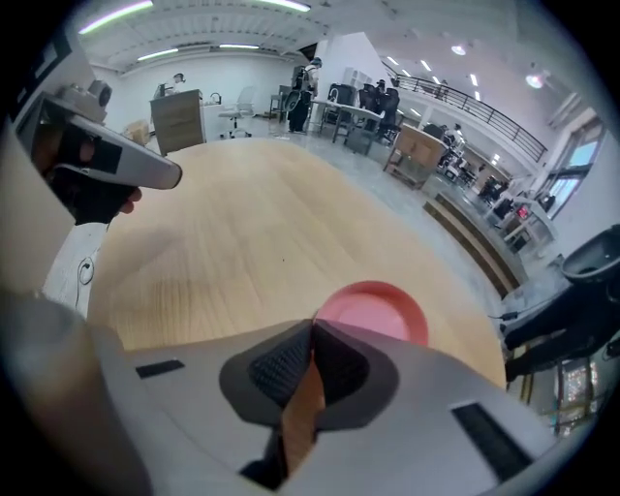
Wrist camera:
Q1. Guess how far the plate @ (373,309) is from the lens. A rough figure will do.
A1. approximately 11 cm

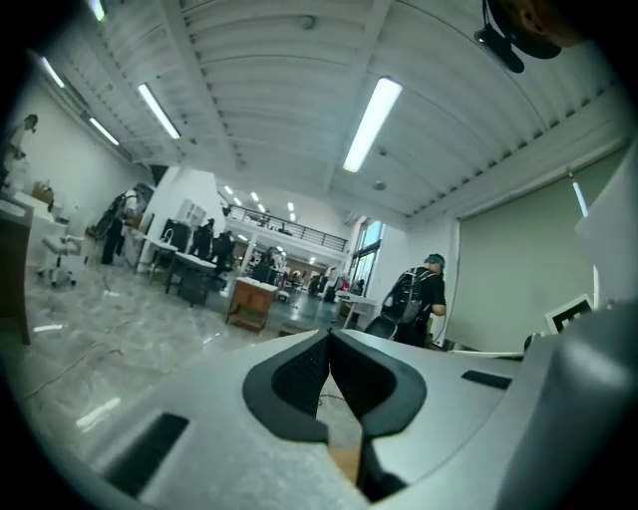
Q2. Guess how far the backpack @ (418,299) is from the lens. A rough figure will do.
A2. approximately 113 cm

